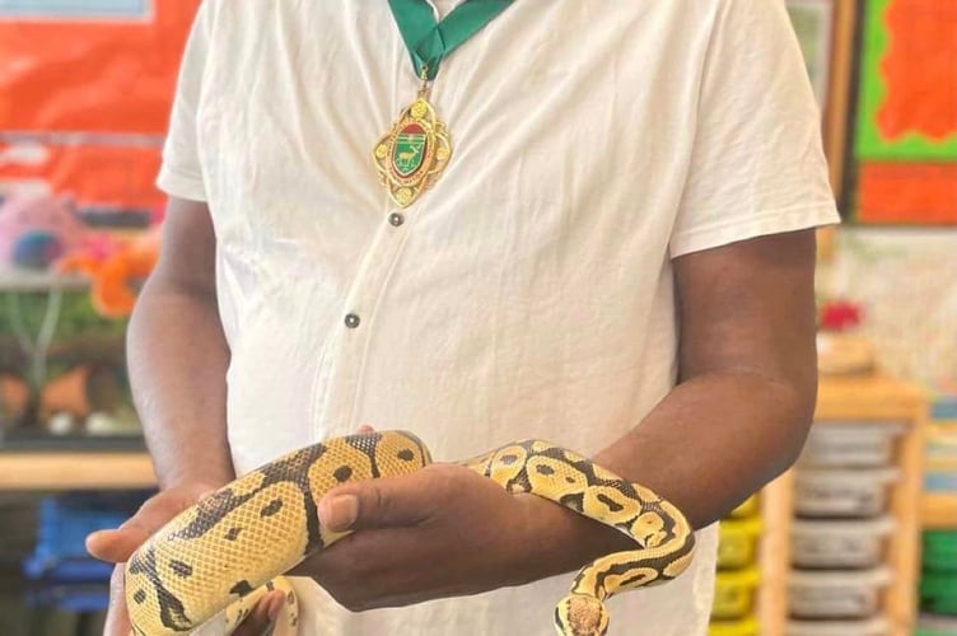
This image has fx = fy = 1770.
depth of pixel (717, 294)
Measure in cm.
around 237.4 centimeters
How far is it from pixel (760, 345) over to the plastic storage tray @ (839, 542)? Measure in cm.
around 204.3 centimeters
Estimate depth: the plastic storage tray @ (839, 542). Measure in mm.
around 4289 millimeters
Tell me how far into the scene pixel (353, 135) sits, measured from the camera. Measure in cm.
around 248.2 centimeters
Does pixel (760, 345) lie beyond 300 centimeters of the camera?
no
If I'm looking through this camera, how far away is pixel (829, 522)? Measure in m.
around 4.298 meters
